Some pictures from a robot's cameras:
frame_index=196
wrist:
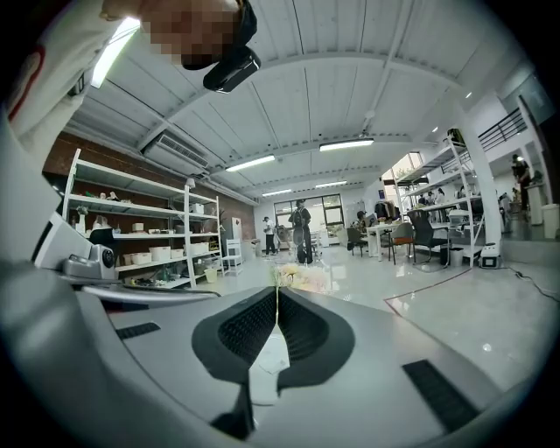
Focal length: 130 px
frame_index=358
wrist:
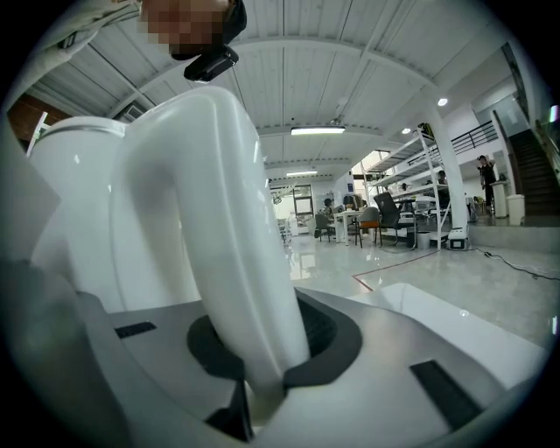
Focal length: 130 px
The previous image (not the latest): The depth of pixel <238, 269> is 11 ft.
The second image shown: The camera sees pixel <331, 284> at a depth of 4 ft.
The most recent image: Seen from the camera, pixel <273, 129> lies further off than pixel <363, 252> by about 2 ft.
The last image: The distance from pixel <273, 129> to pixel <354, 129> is 7 ft.
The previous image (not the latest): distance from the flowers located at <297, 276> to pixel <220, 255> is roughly 11 ft
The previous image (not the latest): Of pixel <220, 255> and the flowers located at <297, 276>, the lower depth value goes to the flowers located at <297, 276>.
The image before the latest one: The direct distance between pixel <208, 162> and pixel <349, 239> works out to 14 ft.
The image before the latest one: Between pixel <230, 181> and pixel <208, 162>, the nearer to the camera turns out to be pixel <208, 162>.
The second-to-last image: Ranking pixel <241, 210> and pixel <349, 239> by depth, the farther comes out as pixel <241, 210>.
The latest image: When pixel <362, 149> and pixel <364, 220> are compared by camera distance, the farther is pixel <362, 149>.
